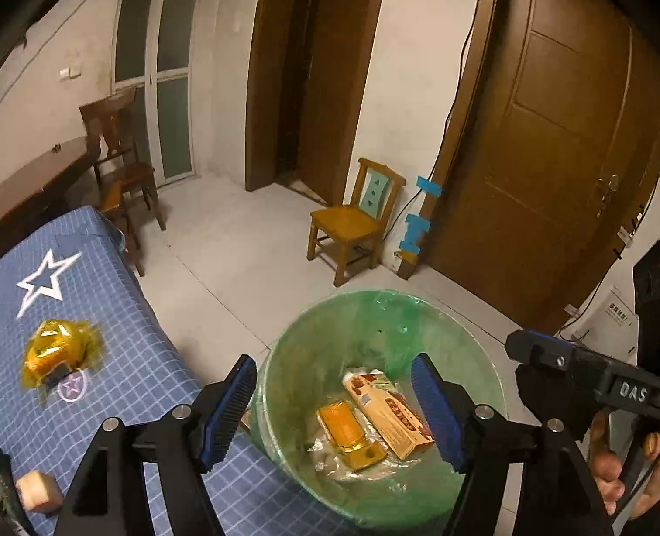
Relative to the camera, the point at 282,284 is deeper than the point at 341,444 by 97.7 centimeters.
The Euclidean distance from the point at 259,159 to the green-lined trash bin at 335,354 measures 181.1 centimeters.
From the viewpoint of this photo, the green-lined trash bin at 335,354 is 30.7 centimeters away.
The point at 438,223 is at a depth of 129.1 centimeters.
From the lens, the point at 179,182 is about 194.1 centimeters away.
